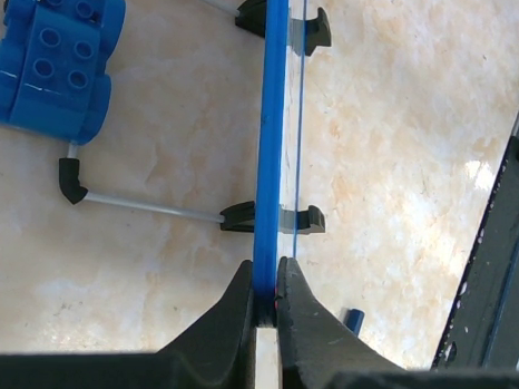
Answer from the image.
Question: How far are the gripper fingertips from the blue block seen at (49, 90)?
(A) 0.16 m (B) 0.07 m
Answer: A

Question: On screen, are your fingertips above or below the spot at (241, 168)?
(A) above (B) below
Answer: B

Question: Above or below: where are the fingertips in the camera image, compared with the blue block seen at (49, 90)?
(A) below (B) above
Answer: A

